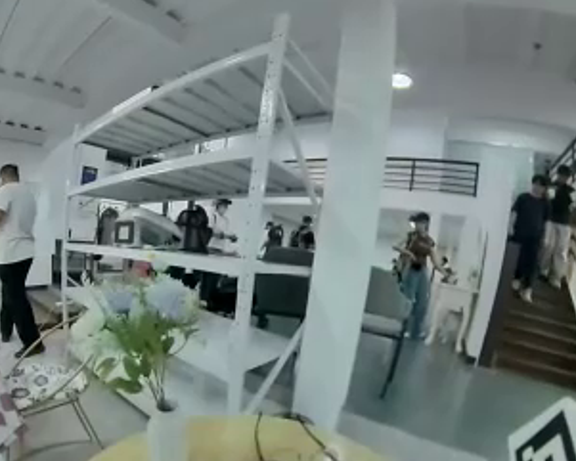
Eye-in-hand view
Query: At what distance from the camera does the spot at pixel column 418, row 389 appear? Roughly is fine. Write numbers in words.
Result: one hundred seventy-six centimetres
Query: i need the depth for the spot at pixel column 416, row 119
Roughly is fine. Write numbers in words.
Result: seven hundred thirteen centimetres
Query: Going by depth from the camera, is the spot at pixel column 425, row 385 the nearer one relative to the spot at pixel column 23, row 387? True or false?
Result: false
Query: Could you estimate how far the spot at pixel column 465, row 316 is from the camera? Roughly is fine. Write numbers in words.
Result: two hundred eighty-nine centimetres
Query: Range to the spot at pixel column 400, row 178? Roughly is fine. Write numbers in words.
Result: seven hundred twelve centimetres
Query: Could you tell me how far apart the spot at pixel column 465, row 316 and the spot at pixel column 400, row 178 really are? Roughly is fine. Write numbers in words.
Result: four hundred eighty-three centimetres
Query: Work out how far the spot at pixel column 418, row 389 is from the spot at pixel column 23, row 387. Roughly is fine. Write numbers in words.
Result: two hundred thirty-three centimetres
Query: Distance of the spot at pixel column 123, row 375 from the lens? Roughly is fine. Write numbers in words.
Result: thirty-three centimetres
